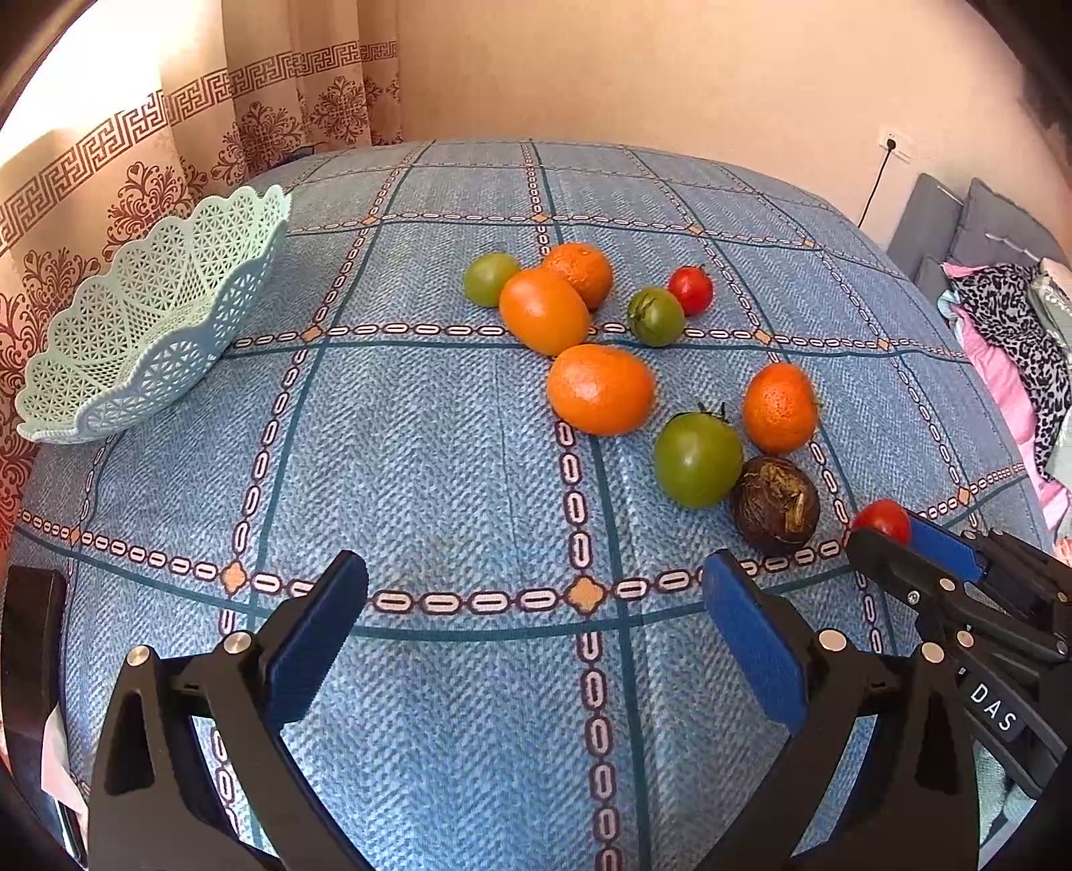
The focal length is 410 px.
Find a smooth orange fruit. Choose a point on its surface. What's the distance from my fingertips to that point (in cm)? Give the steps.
Where the fingertips would meet: at (531, 547), depth ≈ 13.1 cm
Smooth orange fruit: at (601, 388), depth ≈ 14.8 cm
Forward = object depth − fingertip depth = 14.8 − 13.1 = 1.7 cm
Right of the fingertips ≈ 2.5 cm
Down from the fingertips ≈ -5.3 cm
Distance = √(forward² + right² + down²) = √(1.7² + 2.5² + (-5.3)²) = 6.1 cm
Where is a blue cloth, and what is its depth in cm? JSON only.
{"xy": [534, 697], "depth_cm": 11.1}
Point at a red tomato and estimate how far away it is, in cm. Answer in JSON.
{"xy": [690, 283], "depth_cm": 20.3}
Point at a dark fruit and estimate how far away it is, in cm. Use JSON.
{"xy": [776, 500], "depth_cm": 13.1}
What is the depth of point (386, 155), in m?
0.365
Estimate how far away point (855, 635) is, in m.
0.118
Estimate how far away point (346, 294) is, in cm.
21.1
